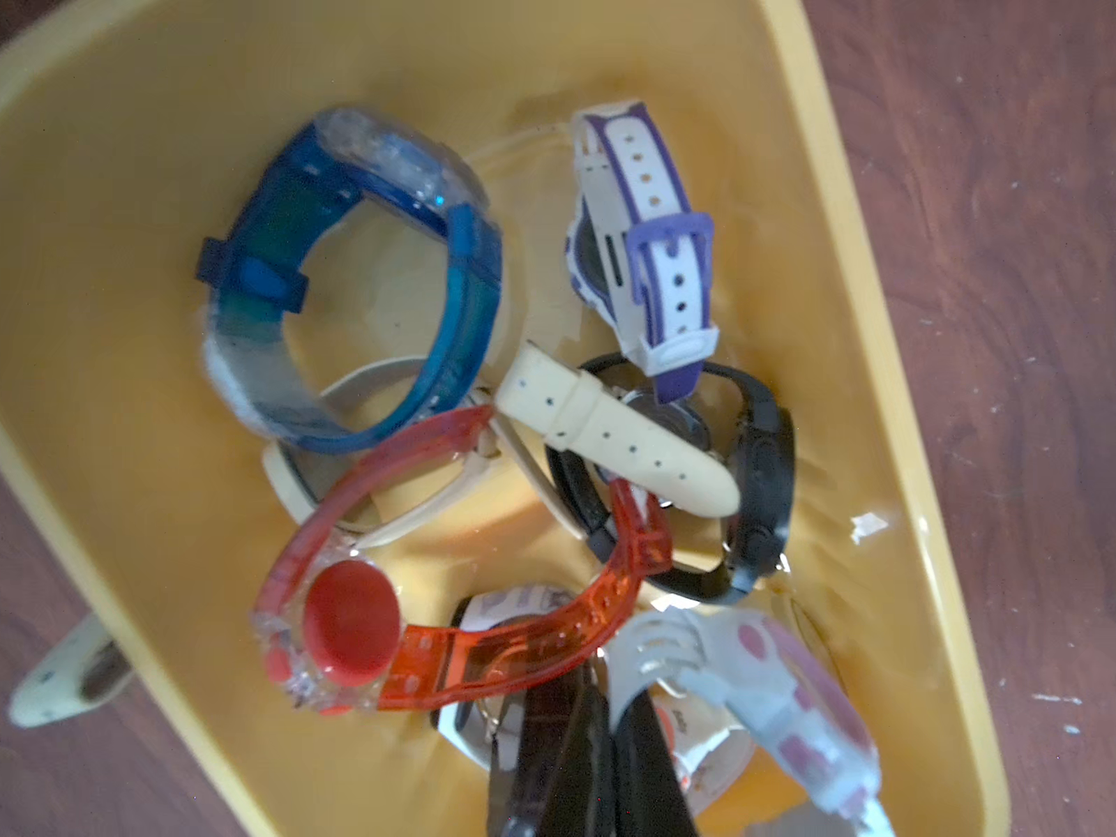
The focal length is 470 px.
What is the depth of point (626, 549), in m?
0.112
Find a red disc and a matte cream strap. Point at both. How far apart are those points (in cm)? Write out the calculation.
Red disc: pixel (352, 628), depth ≈ 11.7 cm
Matte cream strap: pixel (622, 434), depth ≈ 10.3 cm
Offset across the image ≈ 8.1 cm
Depth offset = 11.7 - 10.3 = 1.4 cm
Distance = √(offset across the image² + depth offset²) = √(8.1² + 1.4²) = 8.2 cm
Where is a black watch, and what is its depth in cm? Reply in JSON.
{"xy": [762, 470], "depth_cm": 11.5}
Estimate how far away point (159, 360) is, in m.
0.113
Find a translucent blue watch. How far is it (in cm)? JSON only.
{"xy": [390, 274], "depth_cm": 14.2}
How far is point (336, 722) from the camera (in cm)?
13.0
